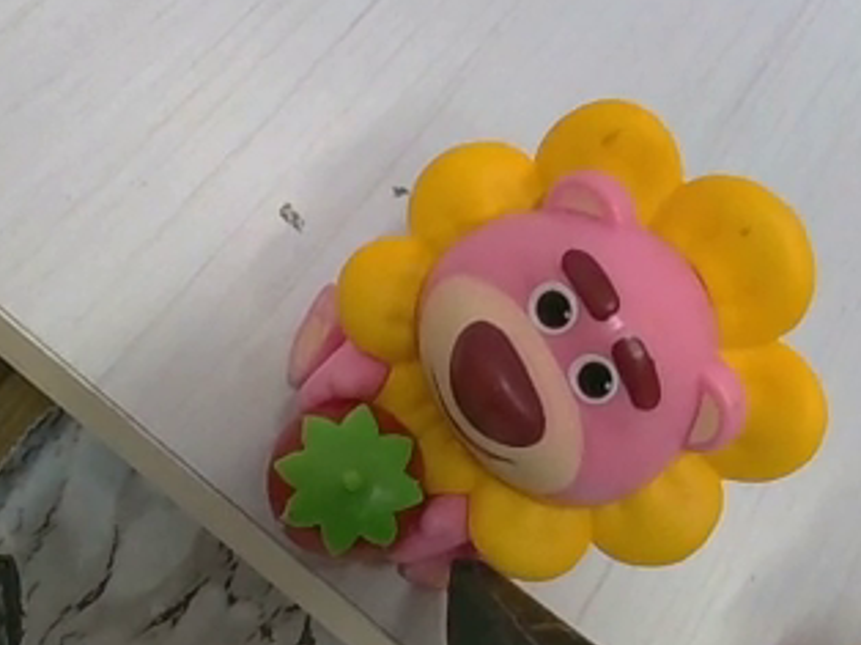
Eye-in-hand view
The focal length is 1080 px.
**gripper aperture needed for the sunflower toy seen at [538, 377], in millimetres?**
66 mm

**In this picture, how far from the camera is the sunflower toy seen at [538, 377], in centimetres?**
12.1 cm

